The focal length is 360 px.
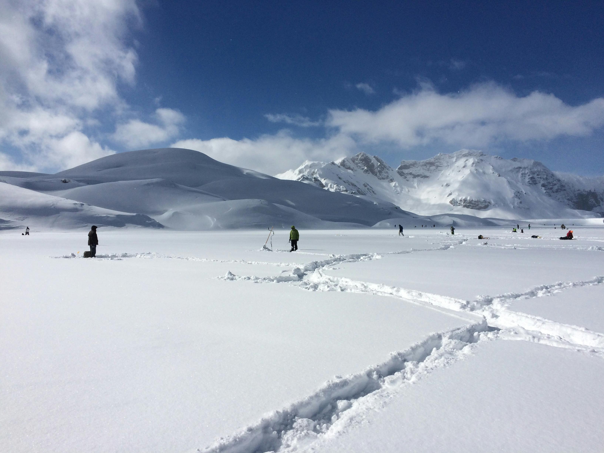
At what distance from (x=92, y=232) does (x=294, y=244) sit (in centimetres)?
1026

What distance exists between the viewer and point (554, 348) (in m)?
4.63

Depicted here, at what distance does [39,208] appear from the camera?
3002 inches

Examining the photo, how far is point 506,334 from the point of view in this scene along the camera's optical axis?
5202 millimetres

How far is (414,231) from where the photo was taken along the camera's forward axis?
6173cm

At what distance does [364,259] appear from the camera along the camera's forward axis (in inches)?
624

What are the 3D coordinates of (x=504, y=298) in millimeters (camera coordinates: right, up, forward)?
(4158, -1487, 7307)

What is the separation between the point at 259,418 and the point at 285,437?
0.83ft

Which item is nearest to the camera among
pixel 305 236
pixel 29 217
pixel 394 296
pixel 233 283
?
pixel 394 296

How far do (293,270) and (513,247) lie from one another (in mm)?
18153

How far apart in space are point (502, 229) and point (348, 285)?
264ft

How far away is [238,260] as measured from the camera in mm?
15071

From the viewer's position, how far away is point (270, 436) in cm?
288

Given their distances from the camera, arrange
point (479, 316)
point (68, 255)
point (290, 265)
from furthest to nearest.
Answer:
point (68, 255) > point (290, 265) > point (479, 316)

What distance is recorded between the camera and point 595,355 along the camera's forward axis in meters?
4.39

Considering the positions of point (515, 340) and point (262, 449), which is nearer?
point (262, 449)

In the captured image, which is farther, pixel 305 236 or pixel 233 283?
pixel 305 236

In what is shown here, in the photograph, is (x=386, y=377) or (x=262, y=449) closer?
(x=262, y=449)

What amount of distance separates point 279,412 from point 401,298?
5.02 metres

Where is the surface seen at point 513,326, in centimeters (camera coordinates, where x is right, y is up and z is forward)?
(335, -159, 562)

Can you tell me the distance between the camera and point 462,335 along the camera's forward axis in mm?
5121

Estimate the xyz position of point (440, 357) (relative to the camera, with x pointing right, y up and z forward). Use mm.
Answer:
(1708, -1607, 4368)

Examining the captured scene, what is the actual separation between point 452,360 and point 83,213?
87.1 metres
